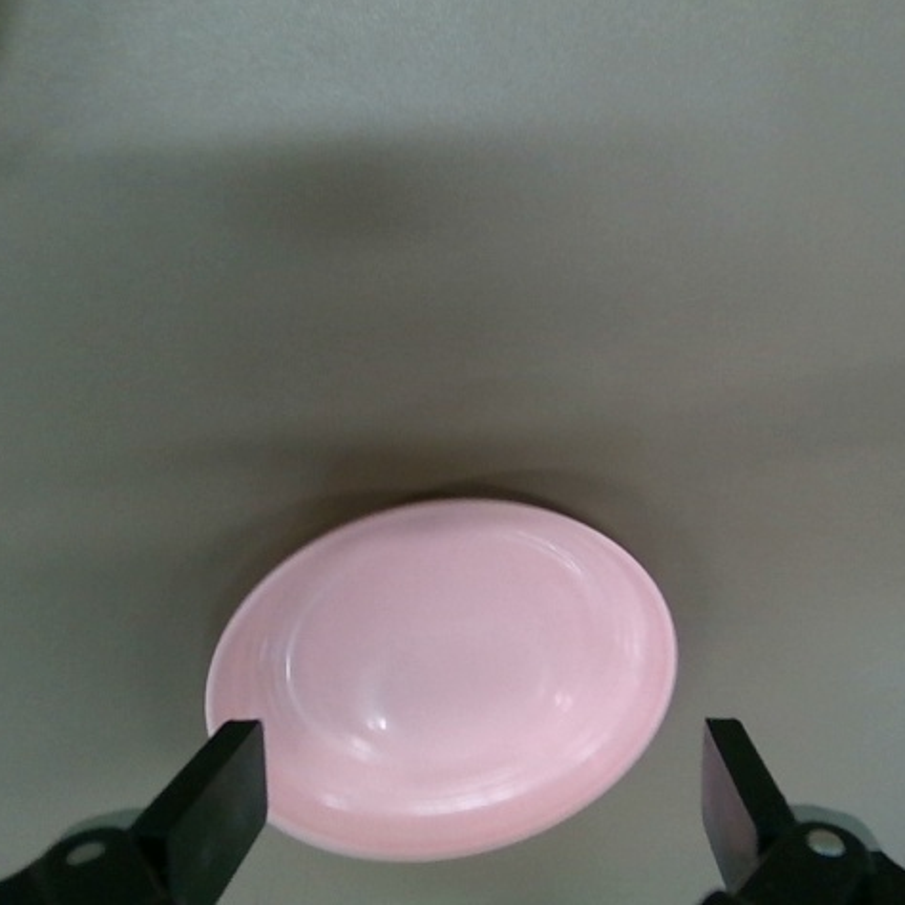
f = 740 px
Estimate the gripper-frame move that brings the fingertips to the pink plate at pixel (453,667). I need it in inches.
1.0 inches left, 1.9 inches down and 6.5 inches forward.
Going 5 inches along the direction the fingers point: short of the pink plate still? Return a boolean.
True
